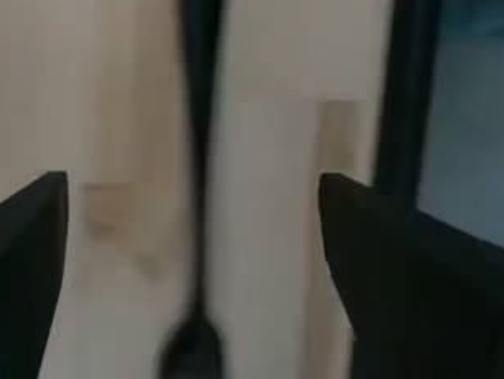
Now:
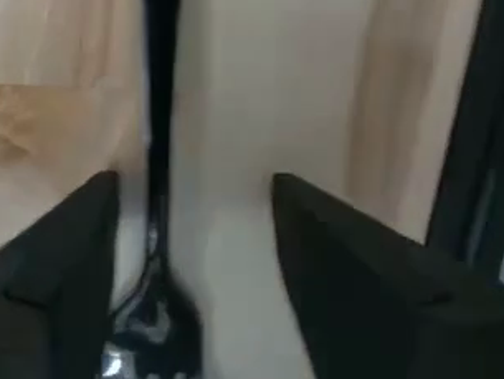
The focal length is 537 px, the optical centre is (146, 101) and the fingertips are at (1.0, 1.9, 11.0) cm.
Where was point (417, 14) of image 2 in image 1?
[343, 130]
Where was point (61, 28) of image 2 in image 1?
[140, 146]
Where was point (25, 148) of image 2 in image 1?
[112, 226]
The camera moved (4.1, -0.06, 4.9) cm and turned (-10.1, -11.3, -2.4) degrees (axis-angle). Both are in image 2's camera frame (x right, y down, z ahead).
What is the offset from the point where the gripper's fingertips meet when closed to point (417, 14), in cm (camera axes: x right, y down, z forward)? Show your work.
Match in image 1: (343, 130)
Lens distortion: small
With the camera's turn undone = (343, 130) rotated by (10.1, 11.3, 2.4) degrees = (476, 44)
Shift in x = 476 - 417 = 59 px
Pixels from centre = 476 - 146 = 330 px
Depth = (focal length * move right - pixels from centre * move ahead) / shift = (537 * 4.1 - 330 * 4.9) / 59 = (2201.7 - 1617) / 59 = 584.7 / 59 = 9.9 cm
Right of the camera = (x - centre x) * depth / focal length = (417 - 146) * 9.9 / 537 = 5.0 cm
Down from the camera = (y - centre y) * depth / focal length = (14 - 101) * 9.9 / 537 = -1.6 cm
From the fingertips = (right, down, depth) - fingertips = (5.0, -1.6, 9.9) - (1.0, 1.9, 11.0) = (4.0, -3.5, -1.1) cm
Is that point where the fingertips would close? no
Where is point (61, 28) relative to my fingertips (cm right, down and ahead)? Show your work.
Match in image 1: (140, 146)
Lens distortion: small
With the camera's turn undone = (140, 146) rotated by (10.1, 11.3, 2.4) degrees = (247, 53)
Shift in x = 247 - 61 = 186 px
Pixels from centre = 247 - 146 = 101 px
Depth = (focal length * move right - pixels from centre * move ahead) / shift = (537 * 4.1 - 101 * 4.9) / 186 = (2201.7 - 494.9) / 186 = 1706.8 / 186 = 9.2 cm
Right of the camera = (x - centre x) * depth / focal length = (61 - 146) * 9.2 / 537 = -1.5 cm
Down from the camera = (y - centre y) * depth / focal length = (28 - 101) * 9.2 / 537 = -1.3 cm
From the fingertips = (right, down, depth) - fingertips = (-1.5, -1.3, 9.2) - (1.0, 1.9, 11.0) = (-2.5, -3.2, -1.8) cm
Is that point where the fingertips would close? no
